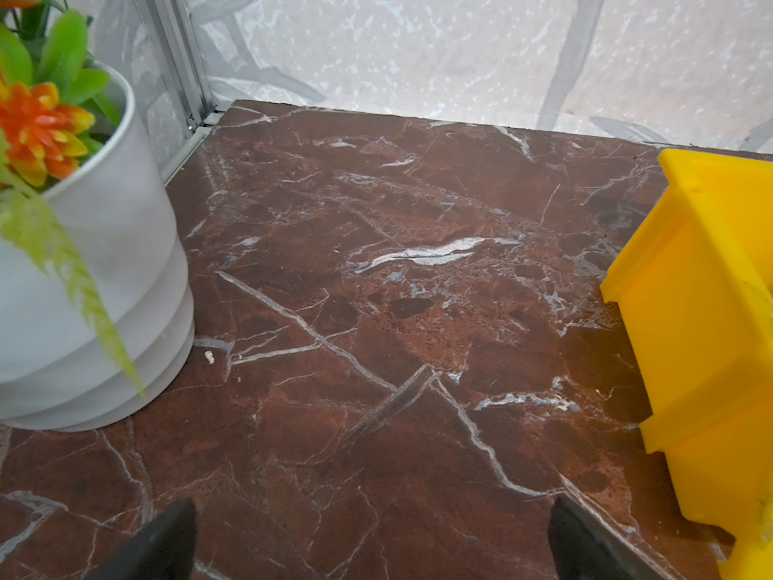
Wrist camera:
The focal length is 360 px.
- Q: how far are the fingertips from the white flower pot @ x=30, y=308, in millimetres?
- Distance is 114 mm.
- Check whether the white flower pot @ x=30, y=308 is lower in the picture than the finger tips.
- No.
